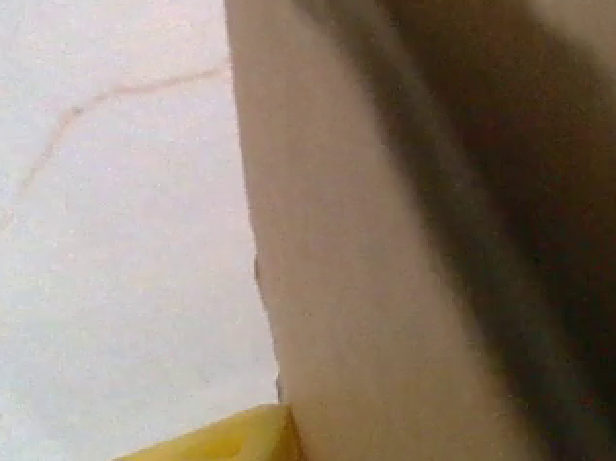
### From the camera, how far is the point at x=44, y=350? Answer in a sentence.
It's 18.2 cm away.

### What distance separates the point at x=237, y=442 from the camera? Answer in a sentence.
The camera is 8.6 cm from the point at x=237, y=442.

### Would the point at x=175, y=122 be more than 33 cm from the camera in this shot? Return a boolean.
false

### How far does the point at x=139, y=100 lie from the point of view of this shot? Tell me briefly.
About 21.0 cm.

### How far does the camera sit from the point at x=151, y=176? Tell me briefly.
20.1 cm from the camera.

